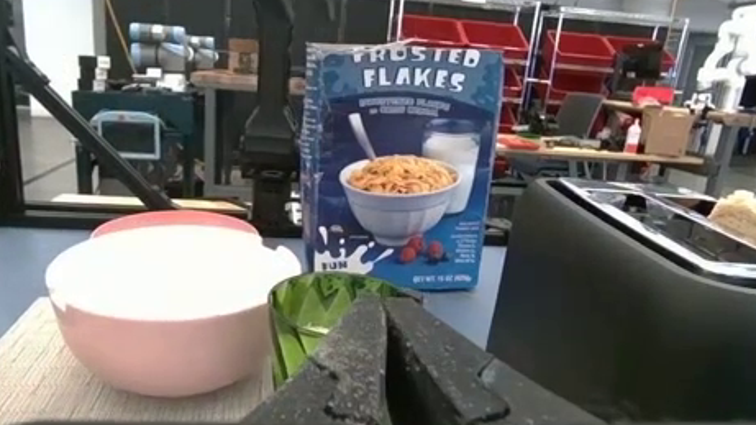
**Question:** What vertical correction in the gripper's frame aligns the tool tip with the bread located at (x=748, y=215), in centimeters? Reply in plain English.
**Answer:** Move the gripper 3.4 cm down.

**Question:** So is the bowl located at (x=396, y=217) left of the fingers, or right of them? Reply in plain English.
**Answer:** Right, that's it.

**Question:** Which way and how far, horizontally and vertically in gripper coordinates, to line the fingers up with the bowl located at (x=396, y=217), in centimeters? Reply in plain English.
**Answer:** It's 6.0 cm right and 13.4 cm down.

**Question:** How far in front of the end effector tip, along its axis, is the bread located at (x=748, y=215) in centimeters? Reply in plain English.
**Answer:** 15.3 cm along the approach axis.

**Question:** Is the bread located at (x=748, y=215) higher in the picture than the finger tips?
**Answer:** Yes.

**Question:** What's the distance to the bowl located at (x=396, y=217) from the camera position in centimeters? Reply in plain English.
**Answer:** Its depth is about 55.1 cm.

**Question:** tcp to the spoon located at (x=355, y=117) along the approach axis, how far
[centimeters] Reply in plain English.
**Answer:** Approximately 42.6 cm.

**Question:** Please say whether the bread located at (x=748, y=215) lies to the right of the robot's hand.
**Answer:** Yes.

